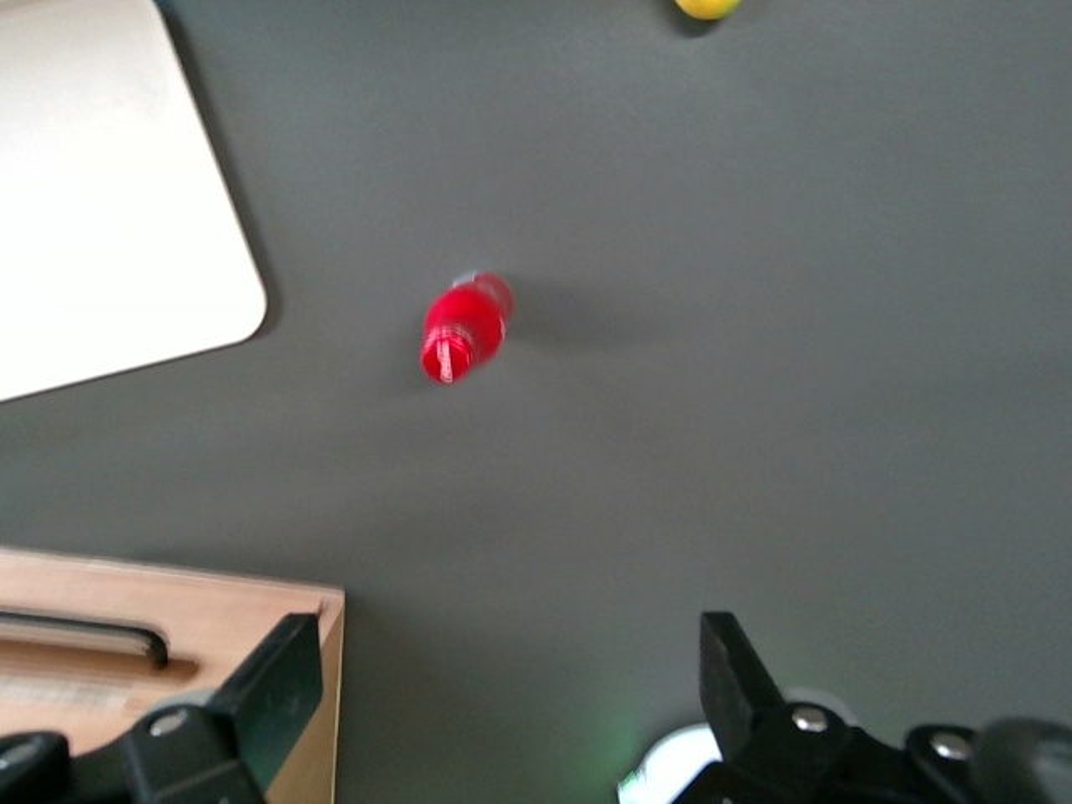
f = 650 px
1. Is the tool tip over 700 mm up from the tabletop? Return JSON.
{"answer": false}
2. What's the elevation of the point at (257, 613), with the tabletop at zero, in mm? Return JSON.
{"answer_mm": 42}
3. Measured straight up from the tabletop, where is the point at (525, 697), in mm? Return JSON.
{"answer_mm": 0}
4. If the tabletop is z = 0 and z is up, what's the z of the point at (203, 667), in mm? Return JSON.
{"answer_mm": 109}
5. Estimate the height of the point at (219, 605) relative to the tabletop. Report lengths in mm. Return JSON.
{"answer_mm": 38}
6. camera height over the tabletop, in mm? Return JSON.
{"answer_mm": 510}
